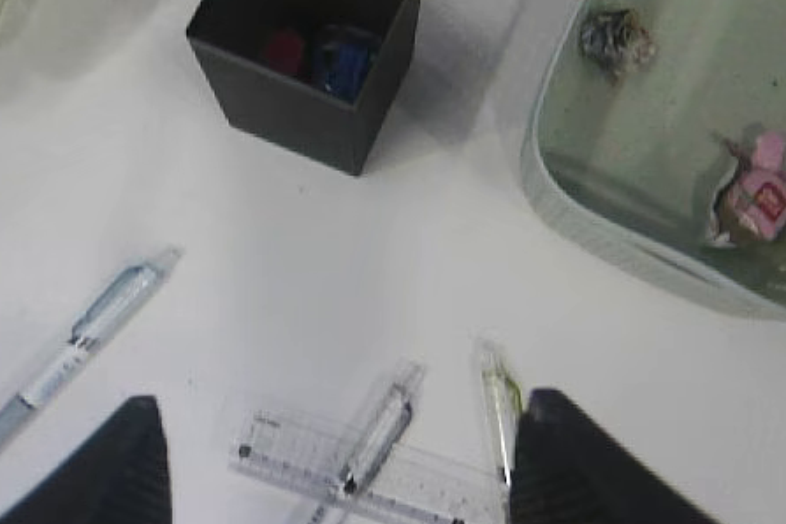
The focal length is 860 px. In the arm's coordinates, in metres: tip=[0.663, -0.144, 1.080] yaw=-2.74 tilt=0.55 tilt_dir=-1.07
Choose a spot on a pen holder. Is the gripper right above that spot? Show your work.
Pen holder: at (301, 27)
Going straight down, the gripper lands at: (358, 362)
Error right in the image ≈ -0.026 m
Error up in the image ≈ 0.163 m
Image right, in the arm's axes = (cos(yaw), sin(yaw)) = (cos(-2.74), sin(-2.74)) = (-0.920, -0.391)
Image up, in the arm's axes = (-sin(yaw), cos(yaw)) = (0.391, -0.920)
Move = error right * image right + error up * image up = -0.026 * (-0.920, -0.391) + 0.163 * (0.391, -0.920) = (0.088, -0.140) m
Target = tip + move = (0.663, -0.144) + (0.088, -0.140) = (0.751, -0.284) m
Length of the move = sqrt(0.088^2 + (-0.140)^2) = 0.165 m
Lined up (within 0.02 m)? 0.165 >= 0.02, so no
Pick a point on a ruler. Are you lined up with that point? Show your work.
Ruler: at (447, 502)
Going straight down, the gripper lands at: (358, 362)
Error right in the image ≈ 0.040 m
Error up in the image ≈ -0.063 m
Image right, in the arm's axes = (cos(yaw), sin(yaw)) = (cos(-2.74), sin(-2.74)) = (-0.920, -0.391)
Image up, in the arm's axes = (-sin(yaw), cos(yaw)) = (0.391, -0.920)
Move = error right * image right + error up * image up = 0.040 * (-0.920, -0.391) + (-0.063) * (0.391, -0.920) = (-0.061, 0.042) m
Target = tip + move = (0.663, -0.144) + (-0.061, 0.042) = (0.602, -0.102) m
Length of the move = sqrt((-0.061)^2 + 0.042^2) = 0.074 m
Lined up (within 0.02 m)? 0.074 >= 0.02, so no
